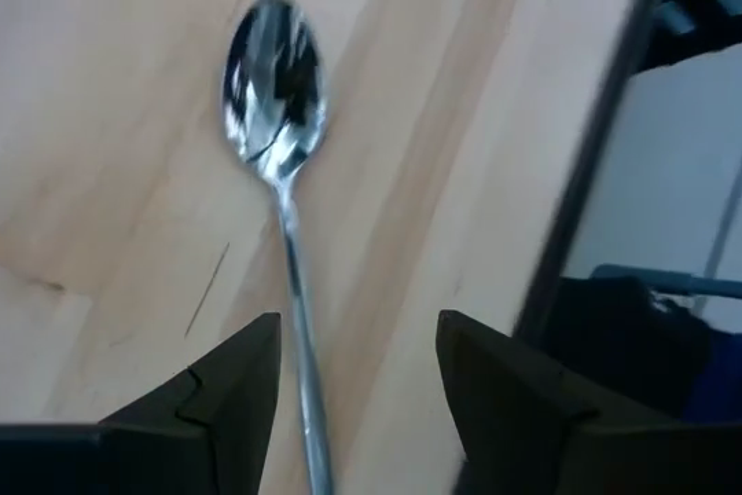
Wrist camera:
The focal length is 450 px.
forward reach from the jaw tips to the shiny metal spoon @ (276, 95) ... 7 centimetres
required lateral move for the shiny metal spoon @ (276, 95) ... Left
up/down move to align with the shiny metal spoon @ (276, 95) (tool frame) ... Up 5 centimetres
